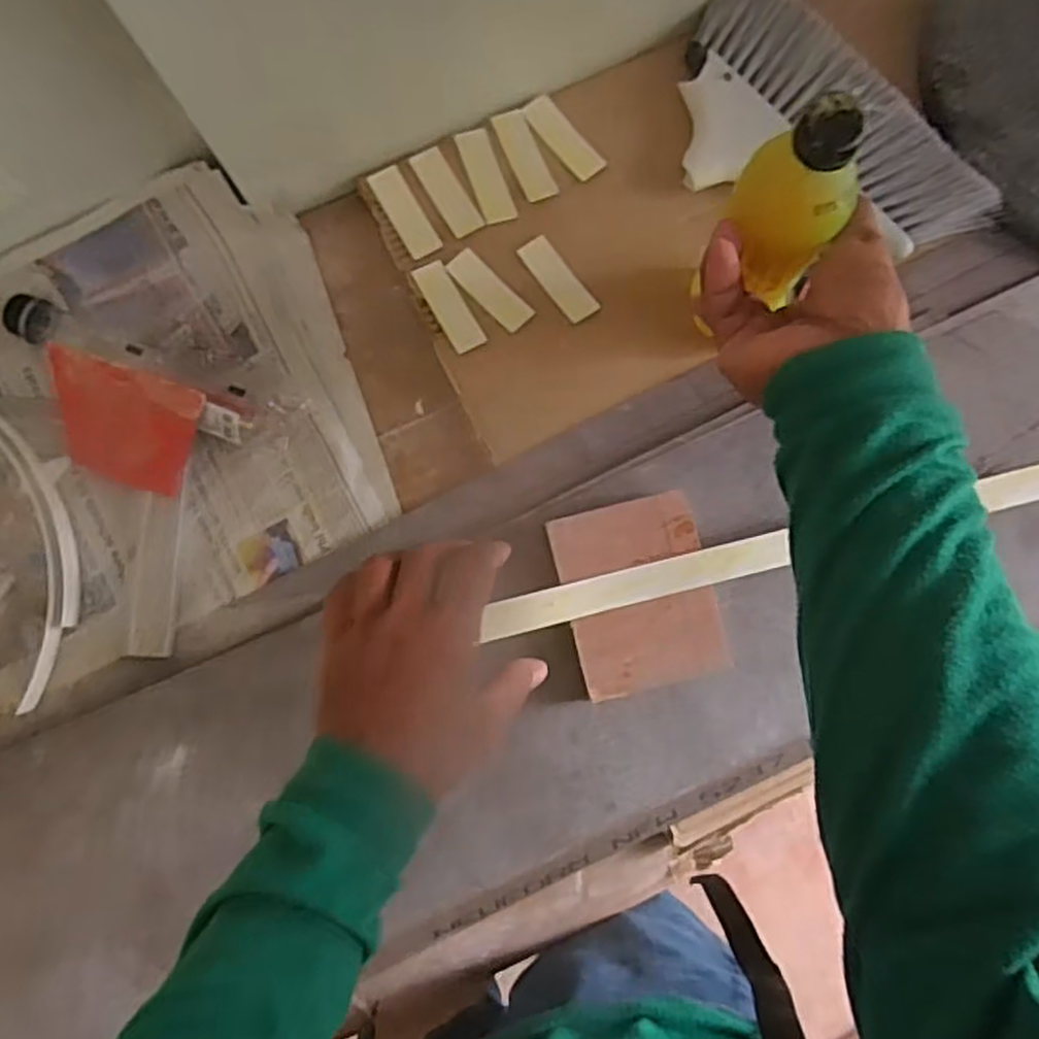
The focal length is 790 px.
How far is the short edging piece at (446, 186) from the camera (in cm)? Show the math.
Endpoints: (421, 152), (471, 233)
Real span ≈ 6.8 cm
Span in the image = √((471 - 421)² + (233 - 152)²) = 95 px
Distance = focal length · real span / span in the image = 790 · 6.8 / 95 = 56.5 cm
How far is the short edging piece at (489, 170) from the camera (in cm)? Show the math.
Endpoints: (468, 130), (503, 222)
Real span ≈ 6.9 cm
Span in the image = √((503 - 468)² + (222 - 130)²) = 98 px
Distance = focal length · real span / span in the image = 790 · 6.9 / 98 = 55.6 cm
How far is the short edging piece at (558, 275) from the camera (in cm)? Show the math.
Endpoints: (527, 242), (588, 318)
Real span ≈ 6.8 cm
Span in the image = √((588 - 527)² + (318 - 242)²) = 97 px
Distance = focal length · real span / span in the image = 790 · 6.8 / 97 = 55.4 cm
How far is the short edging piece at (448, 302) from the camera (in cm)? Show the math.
Endpoints: (423, 265), (473, 349)
Real span ≈ 6.9 cm
Span in the image = √((473 - 423)² + (349 - 265)²) = 98 px
Distance = focal length · real span / span in the image = 790 · 6.9 / 98 = 55.6 cm
